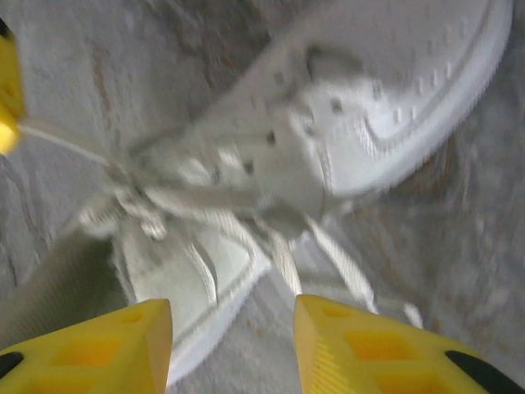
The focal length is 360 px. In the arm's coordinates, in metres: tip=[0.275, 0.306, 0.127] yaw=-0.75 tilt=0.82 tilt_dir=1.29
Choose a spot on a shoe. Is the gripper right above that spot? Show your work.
Shoe: pixel (349, 102)
Spot straight below the gripper: (324, 294)
Gap right in the picture ≈ 0.031 m
Gap up in the picture ≈ 0.067 m
Picture right, in the arm's axes = (cos(yaw), sin(yaw)) = (cos(-0.75), sin(-0.75)) = (0.732, -0.682)
Picture up, in the arm's axes = (-sin(yaw), cos(yaw)) = (0.682, 0.732)
Move = gap right × picture right + gap up × picture up = 0.031 × (0.732, -0.682) + 0.067 × (0.682, 0.732) = (0.068, 0.028) m
New position = tip + move = (0.275, 0.306) + (0.068, 0.028) = (0.343, 0.334) m
Distance to move = √(0.068² + 0.028²) = 0.074 m
Lined up (within 0.02 m)? 0.074 ≥ 0.02, so no
